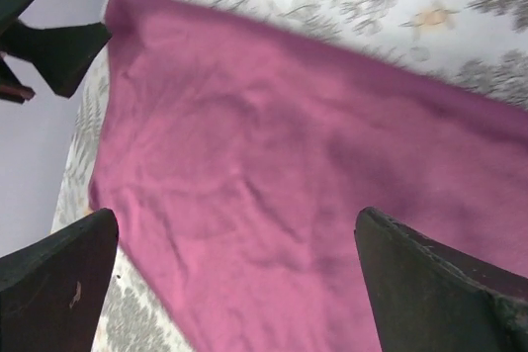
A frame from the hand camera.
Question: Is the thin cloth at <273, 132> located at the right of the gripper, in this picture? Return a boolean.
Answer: True

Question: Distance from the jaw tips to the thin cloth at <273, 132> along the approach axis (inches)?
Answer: 4.3

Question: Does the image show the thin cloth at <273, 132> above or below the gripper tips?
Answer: Above

